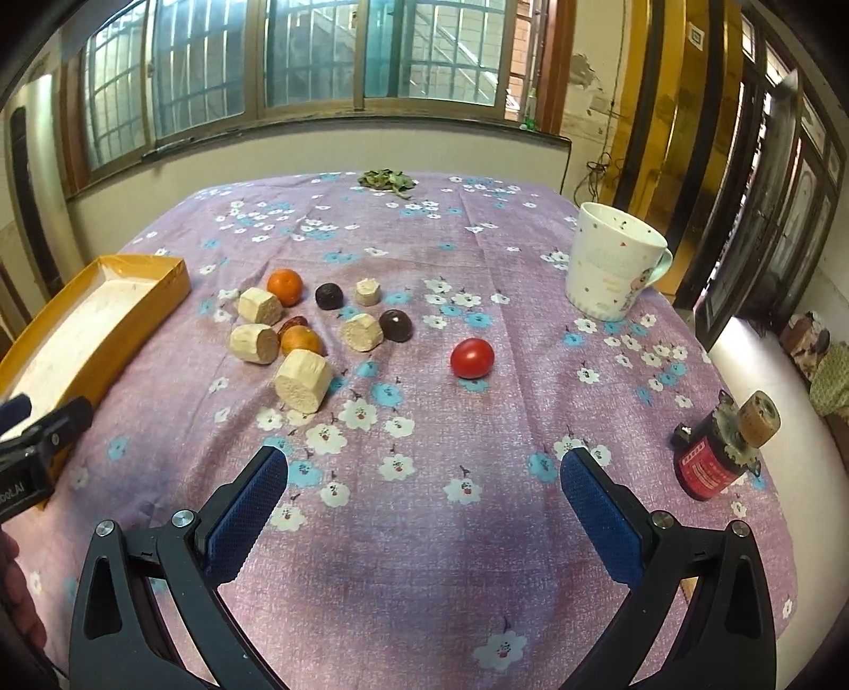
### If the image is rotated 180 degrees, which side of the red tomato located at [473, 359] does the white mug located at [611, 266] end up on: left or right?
left

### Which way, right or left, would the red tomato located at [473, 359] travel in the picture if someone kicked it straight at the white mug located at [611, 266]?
right

